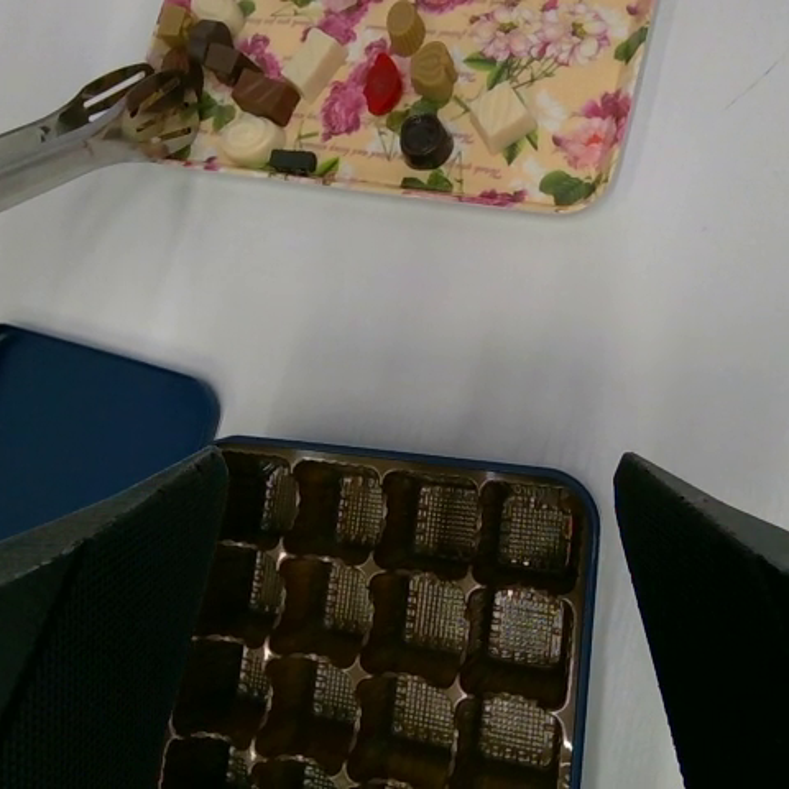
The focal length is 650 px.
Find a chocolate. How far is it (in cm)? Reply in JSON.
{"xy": [428, 138], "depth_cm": 33.1}
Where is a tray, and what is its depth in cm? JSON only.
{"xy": [559, 188], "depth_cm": 32.4}
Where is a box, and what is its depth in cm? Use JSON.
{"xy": [584, 526], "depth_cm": 24.7}
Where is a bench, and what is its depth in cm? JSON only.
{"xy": [756, 296], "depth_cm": 29.3}
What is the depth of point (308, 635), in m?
0.295
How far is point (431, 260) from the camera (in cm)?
33.8
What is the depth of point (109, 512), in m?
0.104
